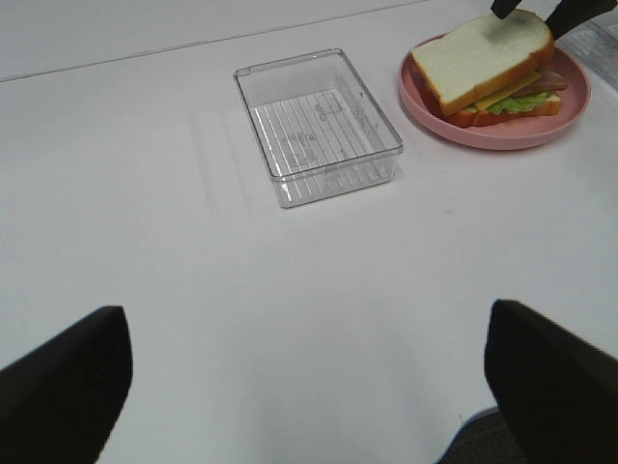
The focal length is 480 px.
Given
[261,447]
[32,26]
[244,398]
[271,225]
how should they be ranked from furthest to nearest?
[32,26] → [271,225] → [244,398] → [261,447]

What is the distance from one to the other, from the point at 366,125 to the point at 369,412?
317mm

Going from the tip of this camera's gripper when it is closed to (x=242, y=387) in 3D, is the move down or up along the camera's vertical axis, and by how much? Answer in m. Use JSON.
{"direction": "down", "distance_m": 0.101}

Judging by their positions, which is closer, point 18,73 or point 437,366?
point 437,366

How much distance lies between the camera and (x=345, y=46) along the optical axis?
2.173 ft

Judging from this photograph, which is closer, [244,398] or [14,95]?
[244,398]

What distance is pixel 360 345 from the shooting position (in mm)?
377

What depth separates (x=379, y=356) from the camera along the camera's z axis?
37.0 centimetres

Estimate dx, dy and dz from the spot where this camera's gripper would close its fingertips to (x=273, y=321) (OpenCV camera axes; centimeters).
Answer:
(-2.8, 6.0, 27.3)

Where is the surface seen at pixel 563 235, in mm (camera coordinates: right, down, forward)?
(234, 23, 439)

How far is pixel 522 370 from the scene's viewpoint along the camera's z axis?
10.4 cm

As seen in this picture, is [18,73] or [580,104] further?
[18,73]

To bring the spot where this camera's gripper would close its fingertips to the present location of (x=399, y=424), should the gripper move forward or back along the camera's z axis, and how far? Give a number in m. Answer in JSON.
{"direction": "forward", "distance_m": 0.217}

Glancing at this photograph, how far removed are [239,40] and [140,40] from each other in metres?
0.146

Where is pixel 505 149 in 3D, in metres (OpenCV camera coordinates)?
(0.208, -0.064, 0.503)

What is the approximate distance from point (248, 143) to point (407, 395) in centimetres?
31.7

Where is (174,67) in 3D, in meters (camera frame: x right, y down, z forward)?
(-0.179, -0.193, 0.646)

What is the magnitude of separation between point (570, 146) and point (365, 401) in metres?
0.357

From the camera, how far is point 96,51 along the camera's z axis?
2.232 ft

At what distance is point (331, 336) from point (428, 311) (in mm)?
83

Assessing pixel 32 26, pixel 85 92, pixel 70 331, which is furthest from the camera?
pixel 32 26

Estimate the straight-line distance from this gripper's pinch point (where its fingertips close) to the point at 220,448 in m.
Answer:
0.257

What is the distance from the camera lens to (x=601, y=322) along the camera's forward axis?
1.253ft

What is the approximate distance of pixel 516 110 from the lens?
0.520m

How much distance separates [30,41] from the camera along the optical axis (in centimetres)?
70.8

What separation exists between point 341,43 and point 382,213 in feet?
1.022

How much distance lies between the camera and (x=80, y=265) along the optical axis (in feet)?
1.442
